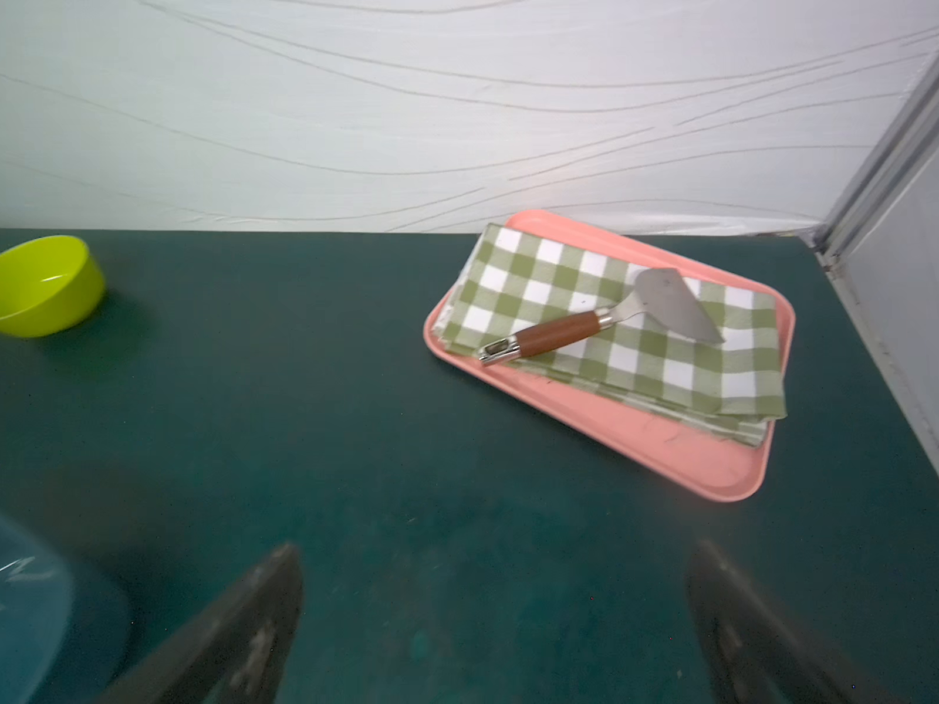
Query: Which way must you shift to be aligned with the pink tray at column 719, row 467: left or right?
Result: My answer: right.
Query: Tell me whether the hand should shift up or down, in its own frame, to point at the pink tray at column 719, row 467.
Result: It's down in the gripper's frame.
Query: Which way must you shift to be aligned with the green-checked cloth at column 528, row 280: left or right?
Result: My answer: right.
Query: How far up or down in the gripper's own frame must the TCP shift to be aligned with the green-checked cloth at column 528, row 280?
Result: You'd move 4.5 cm down.
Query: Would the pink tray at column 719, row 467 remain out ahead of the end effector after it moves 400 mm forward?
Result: nope
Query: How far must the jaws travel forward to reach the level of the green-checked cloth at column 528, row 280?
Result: 35.2 cm ahead.
